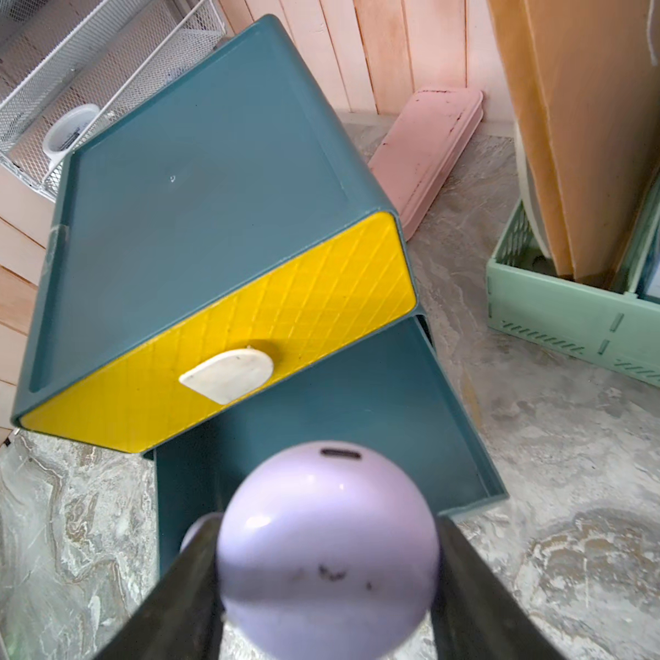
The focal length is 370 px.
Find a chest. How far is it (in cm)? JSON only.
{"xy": [195, 188], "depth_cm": 20.0}
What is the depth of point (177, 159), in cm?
22.1
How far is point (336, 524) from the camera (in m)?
0.073
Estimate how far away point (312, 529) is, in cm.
7.3
